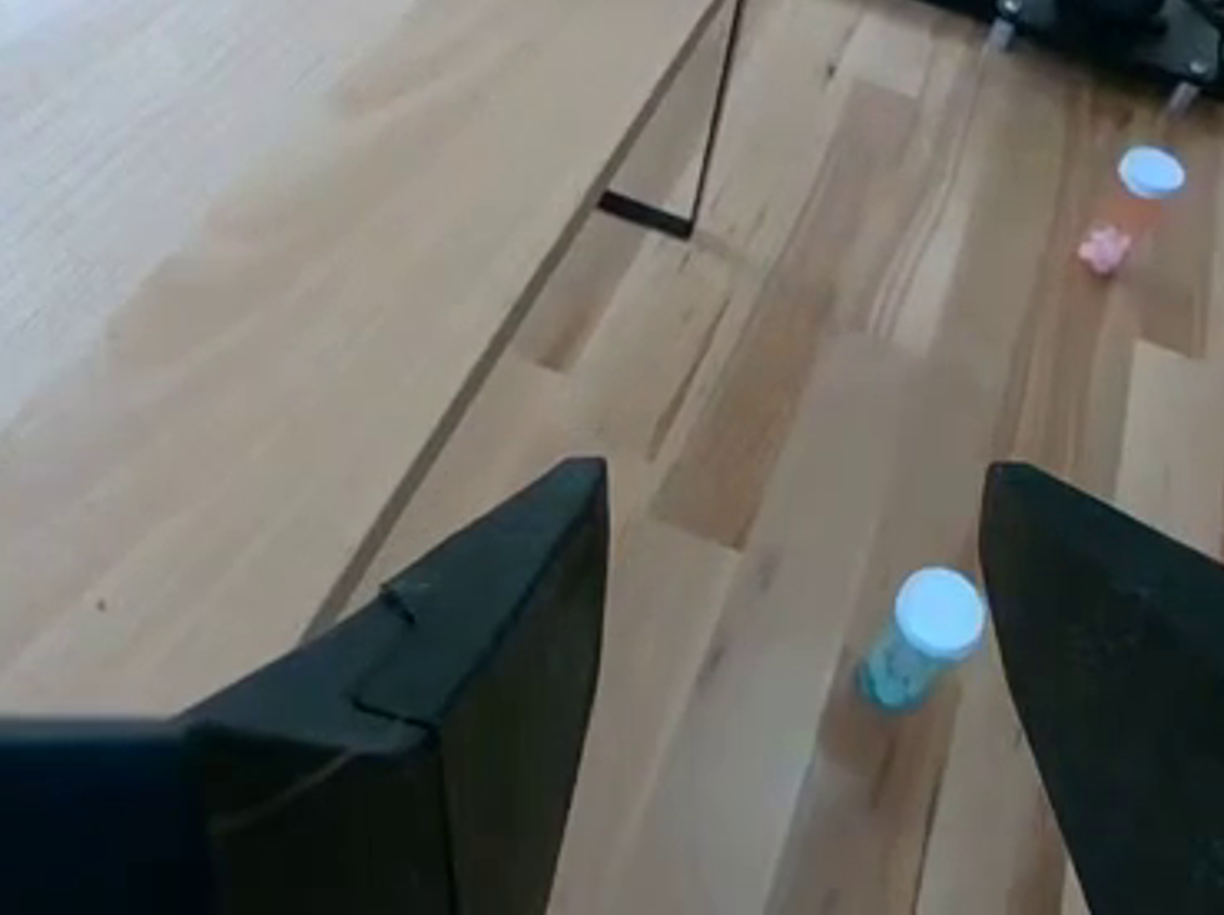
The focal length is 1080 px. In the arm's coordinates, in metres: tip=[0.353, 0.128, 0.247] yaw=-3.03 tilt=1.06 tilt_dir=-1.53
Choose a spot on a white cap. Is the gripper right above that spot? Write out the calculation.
White cap: at (933, 601)
Spot straight below the gripper: (691, 833)
Gap right in the picture ~ 0.081 m
Gap up in the picture ~ 0.091 m
Picture right, in the arm's axes = (cos(yaw), sin(yaw)) = (cos(-3.03), sin(-3.03)) = (-0.994, -0.111)
Picture up, in the arm's axes = (-sin(yaw), cos(yaw)) = (0.111, -0.994)
Move = gap right * picture right + gap up * picture up = 0.081 * (-0.994, -0.111) + 0.091 * (0.111, -0.994) = (-0.070, -0.099) m
New position = tip + move = (0.353, 0.128) + (-0.070, -0.099) = (0.283, 0.029) m
Length of the move = sqrt((-0.070)**2 + (-0.099)**2) = 0.121 m
Lined up (within 0.02 m)? 0.121 >= 0.02, so no
